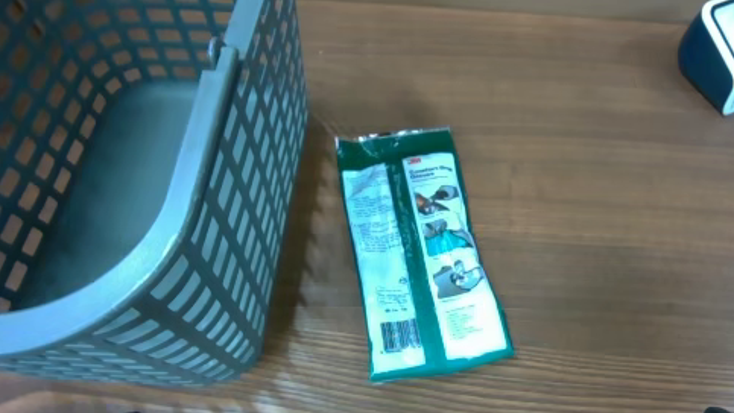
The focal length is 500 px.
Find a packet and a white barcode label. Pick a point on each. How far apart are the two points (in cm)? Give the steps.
Packet: pixel (432, 310), depth ≈ 48.4 cm
White barcode label: pixel (398, 331), depth ≈ 47.2 cm
Offset in the image plane ≈ 3.7 cm
Depth offset = 48.4 − 47.2 = 1.2 cm
Distance = √(offset in the image plane² + depth offset²) = √(3.7² + 1.2²) = 3.9 cm
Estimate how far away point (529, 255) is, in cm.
53.2
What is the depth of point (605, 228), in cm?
55.0
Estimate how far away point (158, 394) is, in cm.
45.6
